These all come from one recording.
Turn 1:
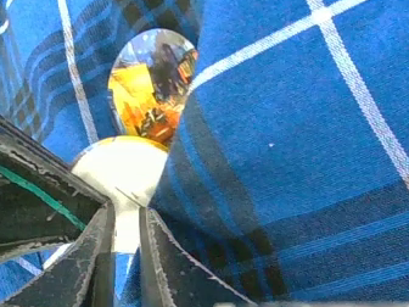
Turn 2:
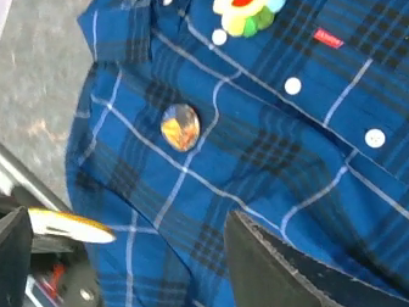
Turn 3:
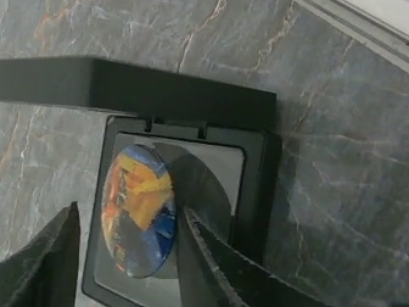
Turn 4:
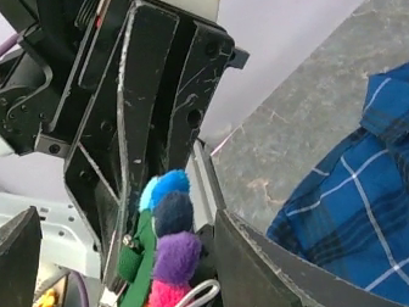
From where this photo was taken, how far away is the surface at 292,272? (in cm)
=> 9.6 cm
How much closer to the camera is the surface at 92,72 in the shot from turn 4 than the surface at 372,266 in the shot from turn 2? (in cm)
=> 13.1 cm
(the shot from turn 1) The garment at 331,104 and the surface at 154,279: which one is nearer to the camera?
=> the surface at 154,279
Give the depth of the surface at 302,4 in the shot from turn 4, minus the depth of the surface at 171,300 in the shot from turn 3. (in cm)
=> 54.8 cm
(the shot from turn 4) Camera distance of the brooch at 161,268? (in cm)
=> 15.6 cm
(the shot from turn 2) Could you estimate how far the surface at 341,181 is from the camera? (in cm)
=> 36.1 cm
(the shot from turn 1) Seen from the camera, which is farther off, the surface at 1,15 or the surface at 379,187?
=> the surface at 1,15
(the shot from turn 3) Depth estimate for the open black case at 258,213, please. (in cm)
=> 14.3 cm
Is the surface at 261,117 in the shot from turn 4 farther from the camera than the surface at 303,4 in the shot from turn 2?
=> yes
